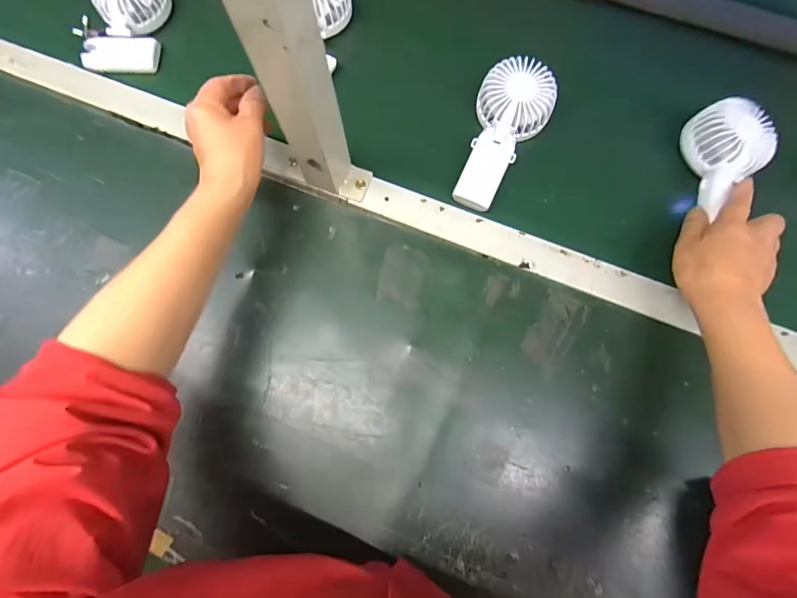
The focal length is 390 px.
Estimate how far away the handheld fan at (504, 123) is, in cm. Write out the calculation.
Edges: (536, 59), (463, 205)
True size ≈ 18.7 cm
Size in pixels = √((536 - 463)² + (205 - 59)²) = 163 px
Distance from the camera = focal length · true size / size in pixels = 390 · 18.7 / 163 = 44.7 cm
